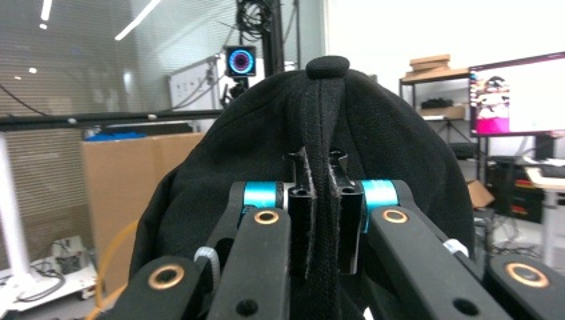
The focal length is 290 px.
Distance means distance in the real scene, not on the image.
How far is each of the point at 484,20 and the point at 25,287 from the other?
13.435 feet

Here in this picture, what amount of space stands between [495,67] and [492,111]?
0.714ft

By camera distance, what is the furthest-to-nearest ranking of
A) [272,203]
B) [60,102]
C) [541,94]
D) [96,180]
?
[60,102] > [96,180] > [541,94] > [272,203]

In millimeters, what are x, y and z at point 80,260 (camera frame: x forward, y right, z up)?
(1957, -1377, -690)

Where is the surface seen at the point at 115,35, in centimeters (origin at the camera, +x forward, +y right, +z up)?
(208.7, -121.7, 90.0)

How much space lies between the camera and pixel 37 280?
70.50 inches

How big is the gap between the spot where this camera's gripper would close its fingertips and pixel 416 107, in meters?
3.49

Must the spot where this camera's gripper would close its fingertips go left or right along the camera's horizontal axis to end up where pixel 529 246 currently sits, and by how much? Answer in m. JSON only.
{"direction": "right", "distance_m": 1.649}

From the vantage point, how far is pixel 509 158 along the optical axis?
7.788ft

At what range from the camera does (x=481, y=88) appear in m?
1.48

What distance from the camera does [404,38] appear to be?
10.453ft

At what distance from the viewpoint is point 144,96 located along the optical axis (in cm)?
225.0

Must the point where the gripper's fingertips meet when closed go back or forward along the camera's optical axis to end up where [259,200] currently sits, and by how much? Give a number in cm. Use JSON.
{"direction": "back", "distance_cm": 2.7}

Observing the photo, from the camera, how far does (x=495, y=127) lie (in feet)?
4.80

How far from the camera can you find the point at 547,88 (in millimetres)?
1326

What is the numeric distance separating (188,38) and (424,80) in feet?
7.50

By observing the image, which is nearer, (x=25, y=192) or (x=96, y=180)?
(x=96, y=180)

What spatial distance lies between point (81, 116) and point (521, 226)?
9.430 ft

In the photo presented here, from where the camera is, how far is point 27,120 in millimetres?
886

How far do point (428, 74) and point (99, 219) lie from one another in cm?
302.6

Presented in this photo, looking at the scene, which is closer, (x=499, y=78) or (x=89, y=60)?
(x=499, y=78)

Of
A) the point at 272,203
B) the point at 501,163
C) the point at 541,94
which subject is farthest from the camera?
the point at 501,163

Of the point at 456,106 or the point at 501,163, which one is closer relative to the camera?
the point at 501,163

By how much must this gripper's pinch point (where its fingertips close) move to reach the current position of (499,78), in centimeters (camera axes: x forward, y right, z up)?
(131.9, 106.8, 41.2)

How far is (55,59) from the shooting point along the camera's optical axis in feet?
6.24

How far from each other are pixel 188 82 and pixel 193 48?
427 mm

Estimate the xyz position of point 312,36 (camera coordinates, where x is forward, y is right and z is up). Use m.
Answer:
(3.728, 0.383, 1.582)
